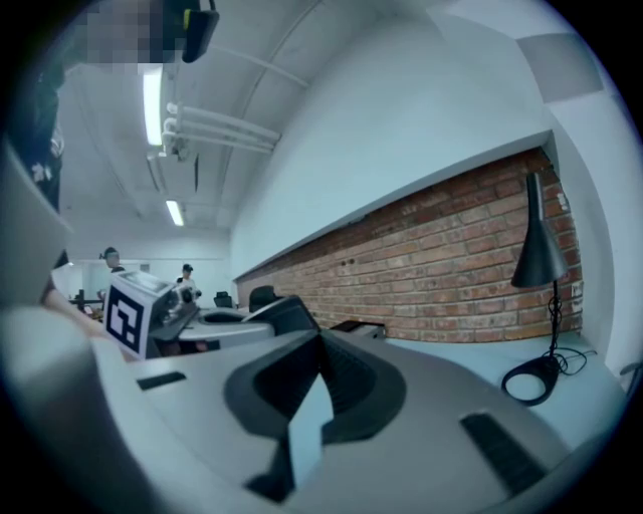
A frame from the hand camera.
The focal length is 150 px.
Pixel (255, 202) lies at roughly 76.6 in from the camera.
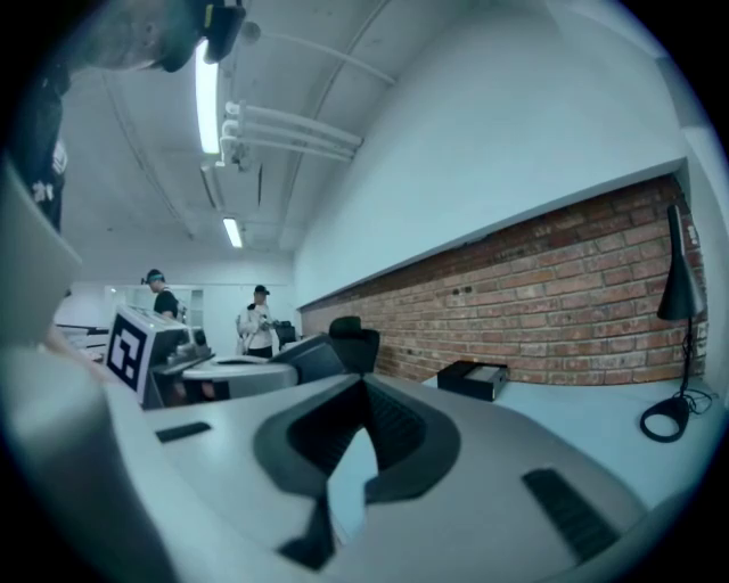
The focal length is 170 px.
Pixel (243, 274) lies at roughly 145.1 in from the camera.
